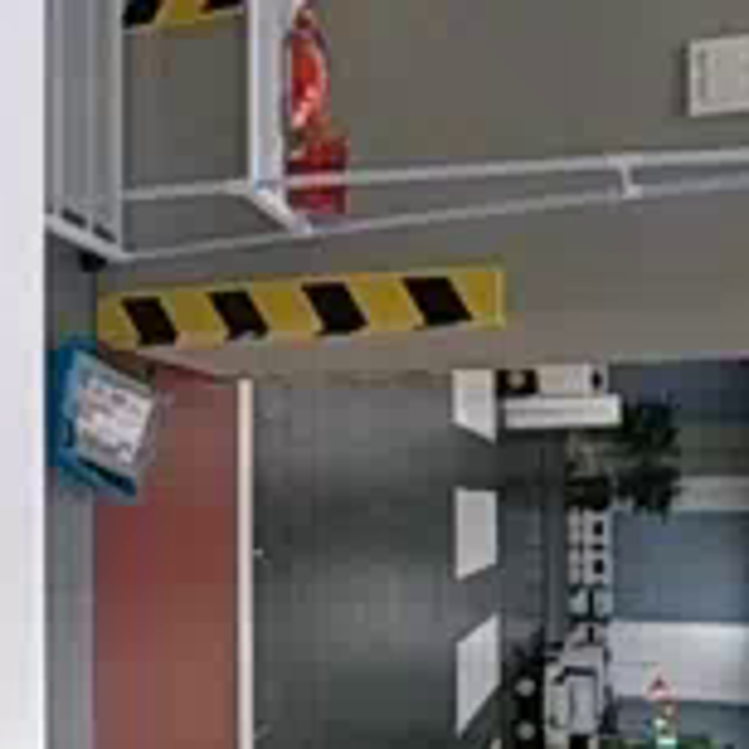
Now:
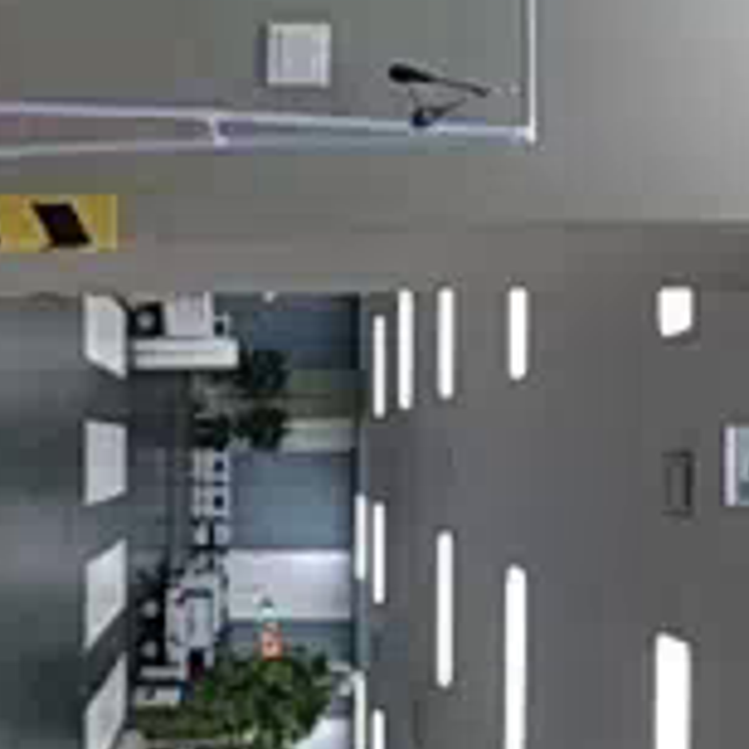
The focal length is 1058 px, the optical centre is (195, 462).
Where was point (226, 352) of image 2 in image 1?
[606, 409]
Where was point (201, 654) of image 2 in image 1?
[585, 739]
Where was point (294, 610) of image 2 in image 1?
[690, 690]
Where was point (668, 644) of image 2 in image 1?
out of view
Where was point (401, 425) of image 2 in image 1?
out of view
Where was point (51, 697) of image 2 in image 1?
out of view
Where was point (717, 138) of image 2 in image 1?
out of view
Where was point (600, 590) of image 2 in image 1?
out of view
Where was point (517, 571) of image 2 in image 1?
out of view
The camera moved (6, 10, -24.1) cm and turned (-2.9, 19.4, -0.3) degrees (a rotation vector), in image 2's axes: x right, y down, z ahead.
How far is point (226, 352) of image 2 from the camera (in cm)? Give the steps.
Match in image 1: (606, 409)
Lens distortion: small
Corrected for the turn = (606, 409) rotated by (2.9, -19.4, 0.3) degrees = (230, 361)
Shift in y = 361 − 352 = 9 px, too small to triangulate
Depth ≈ 925.5 cm
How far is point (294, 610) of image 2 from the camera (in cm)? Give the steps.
Match in image 1: (690, 690)
Lens distortion: small
Corrected for the turn = (690, 690) rotated by (2.9, -19.4, 0.3) degrees = (297, 618)
Shift in y = 618 − 610 = 8 px, too small to triangulate
Depth ≈ 1024.0 cm
